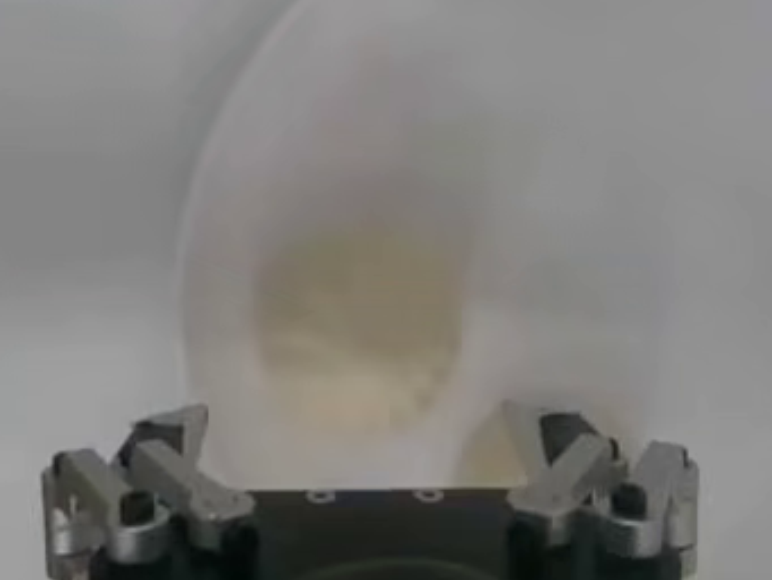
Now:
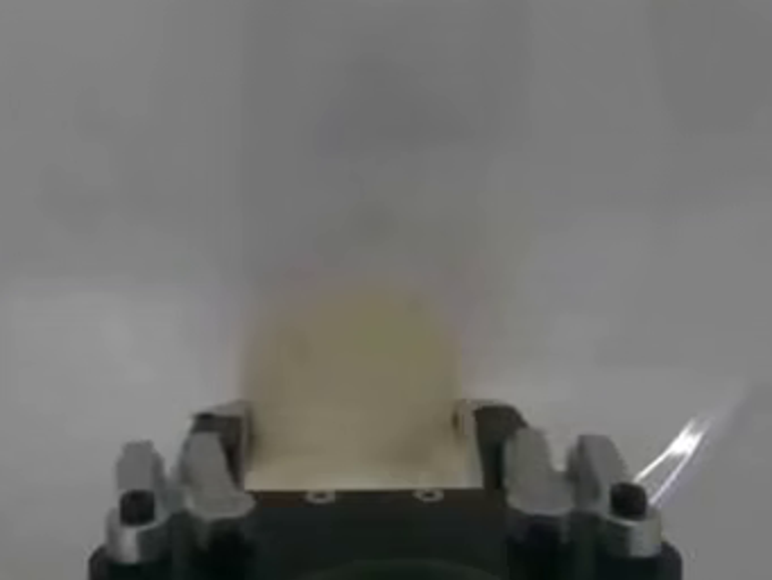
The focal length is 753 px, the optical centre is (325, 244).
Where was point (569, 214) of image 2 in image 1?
[740, 372]
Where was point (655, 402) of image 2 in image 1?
out of view
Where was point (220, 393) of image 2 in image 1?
[458, 476]
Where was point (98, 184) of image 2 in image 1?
[396, 310]
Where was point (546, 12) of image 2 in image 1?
[744, 217]
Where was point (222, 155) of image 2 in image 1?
[487, 298]
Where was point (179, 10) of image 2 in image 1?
[474, 189]
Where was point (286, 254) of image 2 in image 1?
[522, 378]
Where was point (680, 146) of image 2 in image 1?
out of view
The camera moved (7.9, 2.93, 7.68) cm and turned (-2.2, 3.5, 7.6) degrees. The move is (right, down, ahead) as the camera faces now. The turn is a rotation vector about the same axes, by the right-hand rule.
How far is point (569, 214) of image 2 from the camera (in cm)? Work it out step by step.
In image 1: (740, 372)
Lens distortion: small
Without the rotation = (740, 372) rotated by (2.2, -3.5, -7.6) degrees = (691, 288)
Shift in x = 691 - 569 = 122 px
Pixels from centre = 691 - 325 = 366 px
Depth = (focal length * move right - pixels from centre * move ahead) / shift = (753 * 7.9 - 366 * 7.68) / 122 = (5948.7 - 2810.88) / 122 = 3137.82 / 122 = 25.7 cm
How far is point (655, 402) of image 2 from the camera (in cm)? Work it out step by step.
In image 1: out of view, so can't triangulate
Estimated depth ~ 26.4 cm
